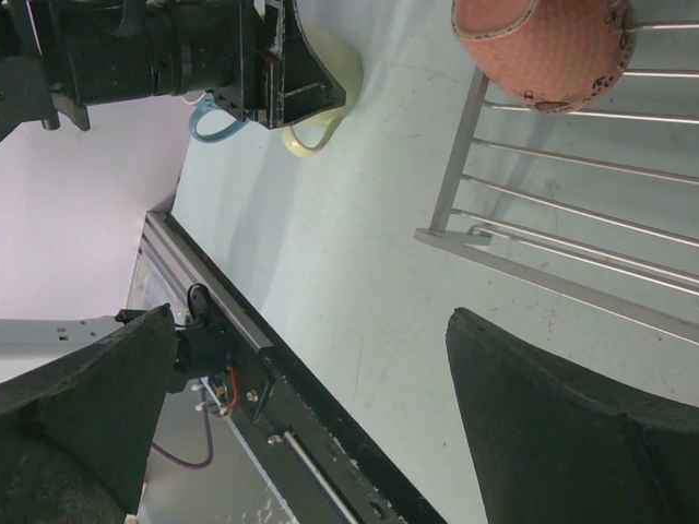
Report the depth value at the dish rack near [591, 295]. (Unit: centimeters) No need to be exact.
23 centimeters.
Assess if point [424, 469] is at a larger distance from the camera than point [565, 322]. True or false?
True.
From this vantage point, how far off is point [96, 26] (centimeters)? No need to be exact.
25 centimeters.
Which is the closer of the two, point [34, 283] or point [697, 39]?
Point [697, 39].
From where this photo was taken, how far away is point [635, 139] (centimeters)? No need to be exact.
29 centimeters.
